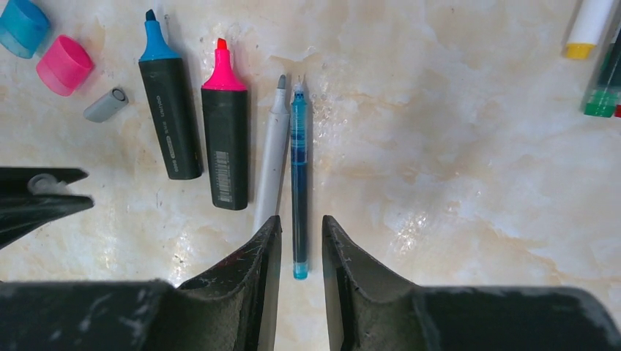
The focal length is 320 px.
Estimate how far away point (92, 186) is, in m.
0.246
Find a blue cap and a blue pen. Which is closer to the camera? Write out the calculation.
Blue cap: at (24, 22), depth ≈ 20.2 cm
Blue pen: at (298, 105), depth ≈ 17.1 cm
Comparison: 17.1 < 20.2
Closer to the camera: blue pen
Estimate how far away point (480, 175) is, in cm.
16.1
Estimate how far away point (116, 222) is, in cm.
25.0
